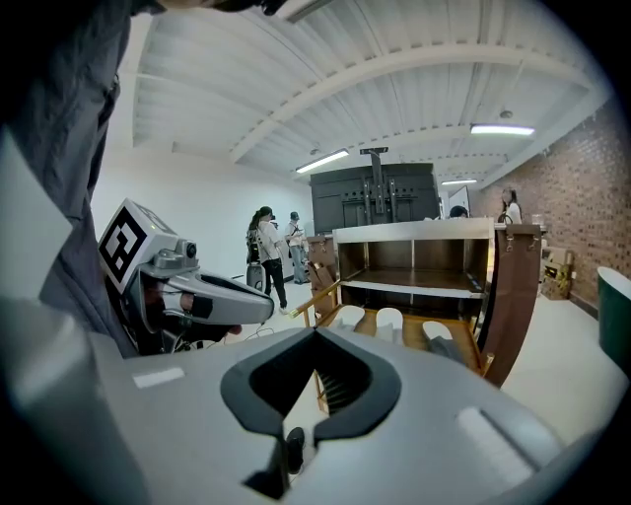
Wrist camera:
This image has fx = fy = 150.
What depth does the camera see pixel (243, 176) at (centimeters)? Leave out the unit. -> 265.1
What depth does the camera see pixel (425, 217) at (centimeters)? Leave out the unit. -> 113.1
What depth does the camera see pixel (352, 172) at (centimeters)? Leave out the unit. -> 125.7
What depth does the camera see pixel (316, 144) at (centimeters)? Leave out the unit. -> 250.5
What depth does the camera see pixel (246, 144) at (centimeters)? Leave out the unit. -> 203.4
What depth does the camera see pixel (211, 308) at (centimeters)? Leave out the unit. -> 11.2
